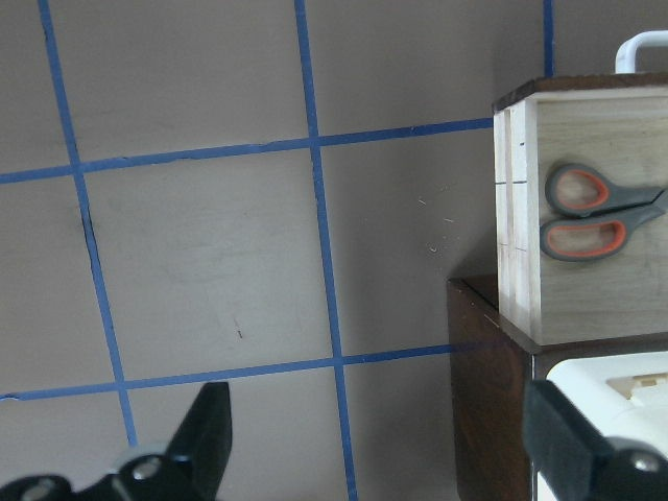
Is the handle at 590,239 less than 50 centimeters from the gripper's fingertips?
Yep
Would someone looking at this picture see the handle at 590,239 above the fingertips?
Yep
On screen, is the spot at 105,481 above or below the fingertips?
Below
